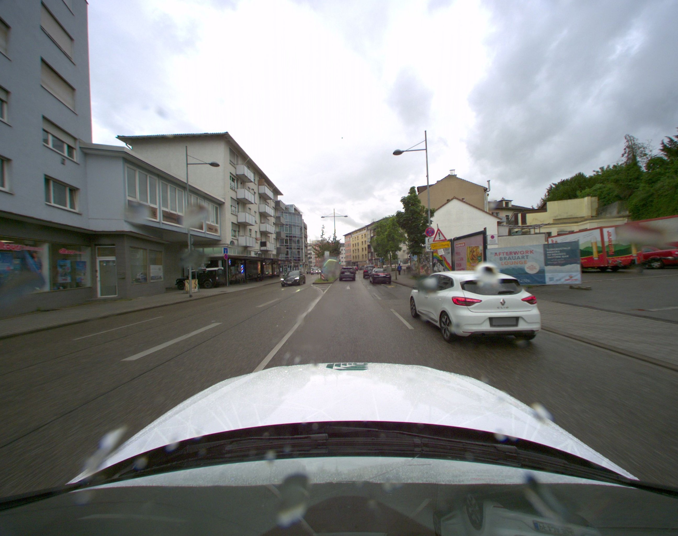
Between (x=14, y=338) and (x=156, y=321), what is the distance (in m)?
3.26

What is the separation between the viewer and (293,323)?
272 inches

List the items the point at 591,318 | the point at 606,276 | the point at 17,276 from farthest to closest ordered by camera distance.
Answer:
the point at 606,276 > the point at 17,276 > the point at 591,318

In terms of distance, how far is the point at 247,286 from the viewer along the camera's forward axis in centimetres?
2549

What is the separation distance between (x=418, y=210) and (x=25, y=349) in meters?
18.2

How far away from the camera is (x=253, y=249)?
115 ft

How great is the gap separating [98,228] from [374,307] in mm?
17080

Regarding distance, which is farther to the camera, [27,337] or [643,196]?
[643,196]

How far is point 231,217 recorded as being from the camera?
28533 millimetres

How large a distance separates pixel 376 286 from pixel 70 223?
59.9 feet

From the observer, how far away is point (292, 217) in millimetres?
66352

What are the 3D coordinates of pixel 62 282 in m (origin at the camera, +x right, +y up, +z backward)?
(-16.27, -0.88, -14.70)

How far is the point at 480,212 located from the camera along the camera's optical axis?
3368cm

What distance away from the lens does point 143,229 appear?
59.0 ft

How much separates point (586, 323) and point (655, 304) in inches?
131

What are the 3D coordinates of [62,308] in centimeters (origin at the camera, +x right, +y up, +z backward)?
(-1357, -199, -1223)

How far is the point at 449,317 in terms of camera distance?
16.6ft

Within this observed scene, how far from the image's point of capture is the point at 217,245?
89.4 ft

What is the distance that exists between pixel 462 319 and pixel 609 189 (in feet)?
188

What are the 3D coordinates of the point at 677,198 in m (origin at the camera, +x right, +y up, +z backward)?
(36.71, 7.37, -27.94)

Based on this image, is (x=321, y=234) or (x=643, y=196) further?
(x=643, y=196)

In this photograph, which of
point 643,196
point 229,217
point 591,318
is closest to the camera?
point 591,318

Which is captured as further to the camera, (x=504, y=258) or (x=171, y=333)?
(x=504, y=258)
